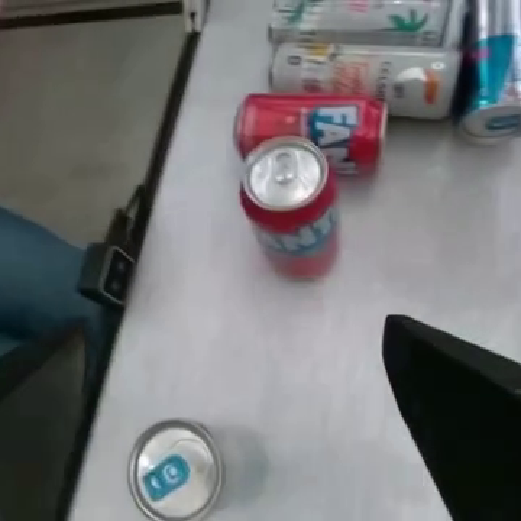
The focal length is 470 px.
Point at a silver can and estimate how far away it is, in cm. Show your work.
Location: (175, 460)
Endpoints: (129, 470), (223, 470)
Size in pixels = 223 - 129 = 94 px
Physical size: about 4.9 cm
Depth = focal length * physical size / size in pixels = 470 * 4.9 / 94 = 24.5 cm
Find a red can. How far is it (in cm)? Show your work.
Location: (336, 120)
Endpoints: (236, 129), (384, 136)
Size in pixels = sqrt((384 - 236)^2 + (136 - 129)^2) = 148 px
Physical size: about 12.0 cm
Depth = focal length * physical size / size in pixels = 470 * 12.0 / 148 = 38.1 cm
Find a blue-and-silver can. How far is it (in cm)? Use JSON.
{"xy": [497, 115], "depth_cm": 36.4}
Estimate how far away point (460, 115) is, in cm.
39.0
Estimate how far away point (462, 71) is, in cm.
39.3
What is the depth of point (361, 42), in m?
0.41
